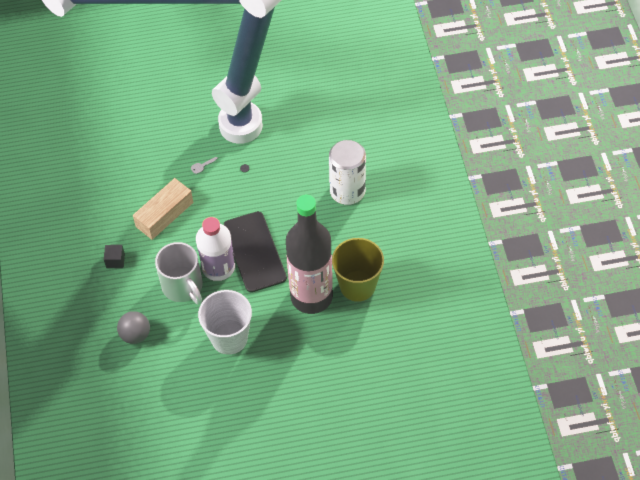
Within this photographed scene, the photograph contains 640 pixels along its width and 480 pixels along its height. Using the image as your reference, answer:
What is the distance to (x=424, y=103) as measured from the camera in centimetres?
251.6

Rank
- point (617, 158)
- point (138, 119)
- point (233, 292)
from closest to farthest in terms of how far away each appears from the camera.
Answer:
point (233, 292), point (138, 119), point (617, 158)

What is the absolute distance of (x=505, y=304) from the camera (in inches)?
89.73

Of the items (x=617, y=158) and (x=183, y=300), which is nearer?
(x=183, y=300)

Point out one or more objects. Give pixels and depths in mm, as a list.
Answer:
- can (347, 172): 2302 mm
- mug (179, 272): 2324 mm

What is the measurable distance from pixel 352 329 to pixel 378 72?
57.6cm

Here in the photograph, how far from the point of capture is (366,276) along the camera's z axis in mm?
2311

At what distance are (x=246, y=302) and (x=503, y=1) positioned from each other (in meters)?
1.699

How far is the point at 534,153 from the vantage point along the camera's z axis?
3298 millimetres

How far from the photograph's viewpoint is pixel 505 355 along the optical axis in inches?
87.67

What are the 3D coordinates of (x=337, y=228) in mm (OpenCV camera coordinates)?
(32, -21, 2370)

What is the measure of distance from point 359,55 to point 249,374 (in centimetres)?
73.0

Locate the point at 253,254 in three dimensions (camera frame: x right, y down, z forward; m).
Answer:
(-0.120, 0.026, 2.336)

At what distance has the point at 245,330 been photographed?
2.176m

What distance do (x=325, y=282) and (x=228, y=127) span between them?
0.422 meters

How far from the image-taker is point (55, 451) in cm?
215.3

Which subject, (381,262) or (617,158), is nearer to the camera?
(381,262)

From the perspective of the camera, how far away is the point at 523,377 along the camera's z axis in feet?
7.232
